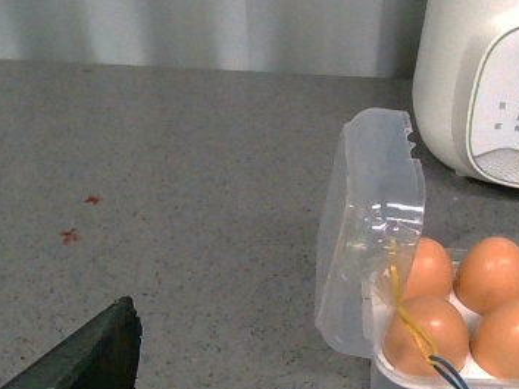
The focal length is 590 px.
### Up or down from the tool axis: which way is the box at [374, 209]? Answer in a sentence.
It's down in the gripper's frame.

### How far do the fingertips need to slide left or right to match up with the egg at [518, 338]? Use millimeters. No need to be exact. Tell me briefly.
Estimate: 80 mm to the right.

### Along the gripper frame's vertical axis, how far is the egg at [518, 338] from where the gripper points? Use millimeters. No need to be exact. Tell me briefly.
123 mm down in the tool frame.

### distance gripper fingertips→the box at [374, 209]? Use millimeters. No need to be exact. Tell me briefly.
Looks like 122 mm.

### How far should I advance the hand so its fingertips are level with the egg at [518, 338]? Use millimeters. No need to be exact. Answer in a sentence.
That'd be 124 mm.

